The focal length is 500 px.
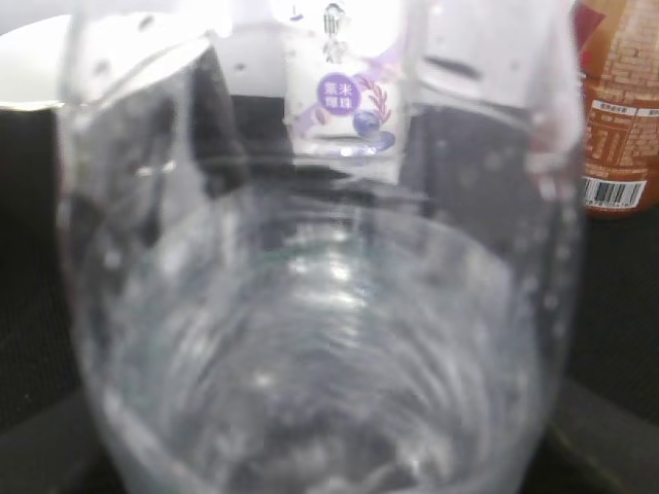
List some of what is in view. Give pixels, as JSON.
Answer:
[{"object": "clear bottle", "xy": [319, 309]}]

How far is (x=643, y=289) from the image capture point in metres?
0.193
